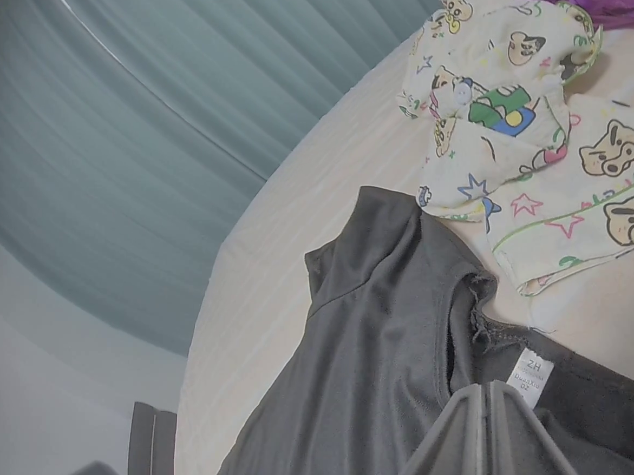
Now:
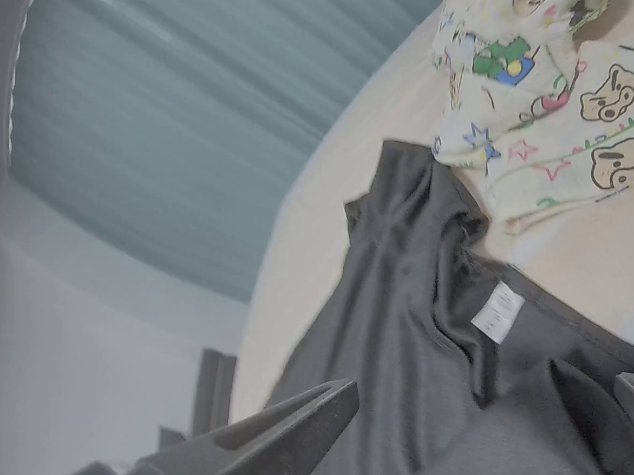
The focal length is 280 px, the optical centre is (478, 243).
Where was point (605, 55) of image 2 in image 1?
[601, 110]
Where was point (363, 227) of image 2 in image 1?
[332, 284]
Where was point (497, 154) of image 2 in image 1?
[498, 208]
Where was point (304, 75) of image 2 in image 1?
[253, 110]
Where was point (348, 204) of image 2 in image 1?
[308, 255]
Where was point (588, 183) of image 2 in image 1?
[607, 240]
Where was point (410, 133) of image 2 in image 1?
[379, 180]
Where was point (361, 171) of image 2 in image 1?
[320, 218]
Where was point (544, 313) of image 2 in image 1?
[582, 378]
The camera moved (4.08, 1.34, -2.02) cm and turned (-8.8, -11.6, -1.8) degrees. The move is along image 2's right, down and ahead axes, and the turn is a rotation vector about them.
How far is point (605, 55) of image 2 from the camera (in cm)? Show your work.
Match in image 1: (601, 110)
Lens distortion: too large to triangulate
Depth ≈ 17.6 cm
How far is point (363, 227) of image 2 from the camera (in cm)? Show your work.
Match in image 1: (332, 284)
Lens distortion: too large to triangulate
Depth ≈ 30.2 cm
